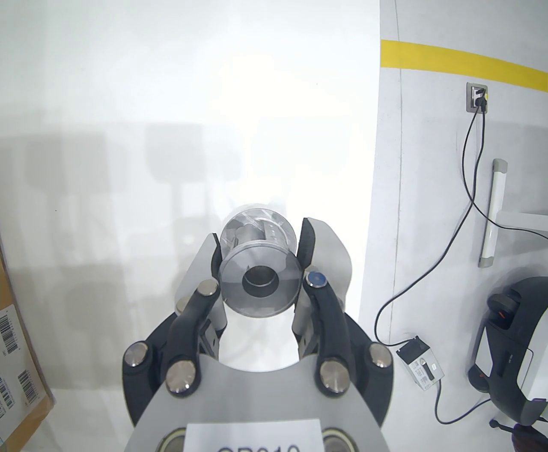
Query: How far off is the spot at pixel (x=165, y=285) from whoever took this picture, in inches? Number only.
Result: 6.8
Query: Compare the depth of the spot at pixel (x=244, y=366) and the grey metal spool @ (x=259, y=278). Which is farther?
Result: spot at pixel (x=244, y=366)
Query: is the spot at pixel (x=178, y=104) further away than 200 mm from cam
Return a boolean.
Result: false
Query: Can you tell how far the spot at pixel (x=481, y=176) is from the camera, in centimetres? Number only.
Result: 79.9
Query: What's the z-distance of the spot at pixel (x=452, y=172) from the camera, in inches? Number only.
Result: 30.8
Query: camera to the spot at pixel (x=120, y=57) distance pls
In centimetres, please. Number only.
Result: 13.5
